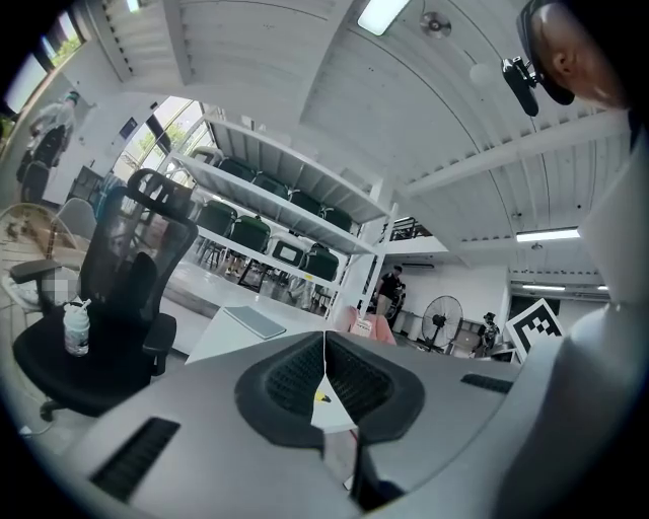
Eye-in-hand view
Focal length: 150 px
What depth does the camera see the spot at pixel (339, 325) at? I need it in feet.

5.8 ft

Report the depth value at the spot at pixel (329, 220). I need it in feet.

4.5 ft

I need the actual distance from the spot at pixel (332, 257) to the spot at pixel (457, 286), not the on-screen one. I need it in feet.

15.1 ft

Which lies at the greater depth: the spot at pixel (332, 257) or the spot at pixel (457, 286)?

the spot at pixel (457, 286)

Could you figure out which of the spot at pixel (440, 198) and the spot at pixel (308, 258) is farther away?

the spot at pixel (440, 198)

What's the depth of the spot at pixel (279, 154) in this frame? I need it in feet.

4.0 ft

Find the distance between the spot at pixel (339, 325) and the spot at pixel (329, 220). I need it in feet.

4.0 ft

